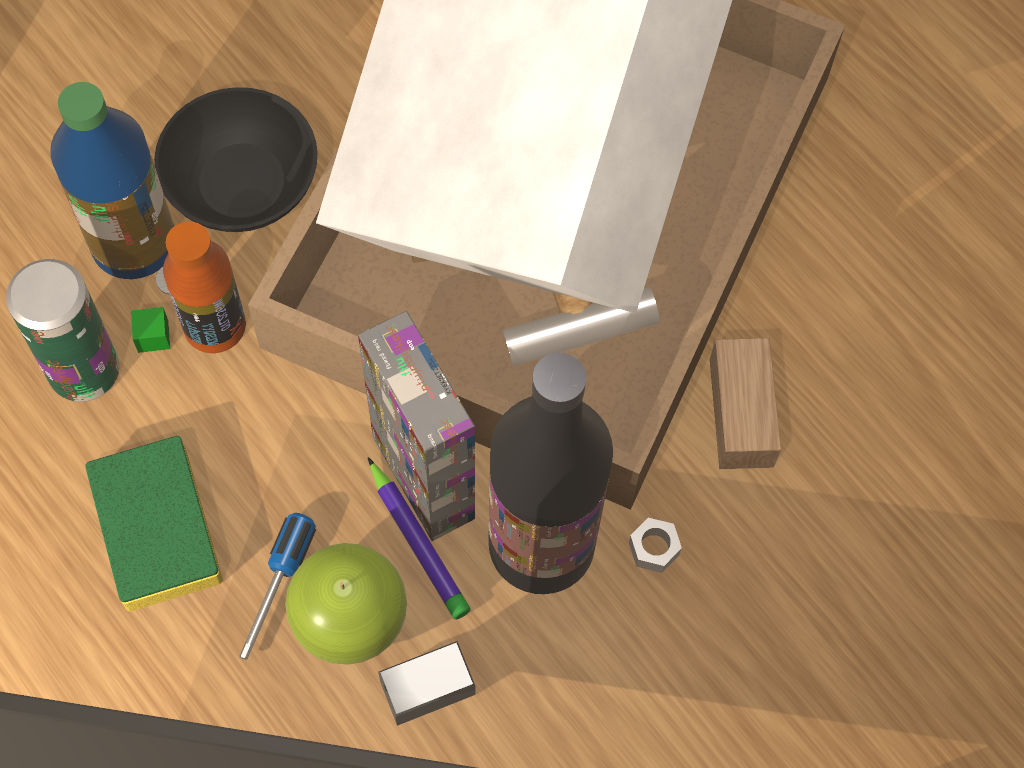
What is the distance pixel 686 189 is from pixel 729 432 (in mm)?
218

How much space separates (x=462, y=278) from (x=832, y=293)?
28.0cm

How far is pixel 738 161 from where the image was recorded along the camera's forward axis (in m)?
1.414

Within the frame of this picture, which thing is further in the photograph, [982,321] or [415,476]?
[982,321]

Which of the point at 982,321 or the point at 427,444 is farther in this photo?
the point at 982,321

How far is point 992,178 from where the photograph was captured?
141.6 centimetres

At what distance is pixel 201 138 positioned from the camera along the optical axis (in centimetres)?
140.1

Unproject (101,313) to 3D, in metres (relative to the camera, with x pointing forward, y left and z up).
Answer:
(1.357, 0.307, 0.053)

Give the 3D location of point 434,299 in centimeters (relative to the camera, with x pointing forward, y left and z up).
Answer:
(136.3, 5.8, 6.3)

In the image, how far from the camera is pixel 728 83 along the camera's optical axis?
144.2 cm

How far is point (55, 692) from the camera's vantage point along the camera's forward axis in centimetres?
124.6

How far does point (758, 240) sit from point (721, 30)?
250 millimetres

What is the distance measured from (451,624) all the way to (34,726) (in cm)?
54.1

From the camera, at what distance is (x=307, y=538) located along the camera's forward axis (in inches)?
50.20

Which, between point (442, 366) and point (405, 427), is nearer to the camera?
point (405, 427)

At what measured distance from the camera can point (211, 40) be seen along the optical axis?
145.2 cm

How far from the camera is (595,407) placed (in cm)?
133.2
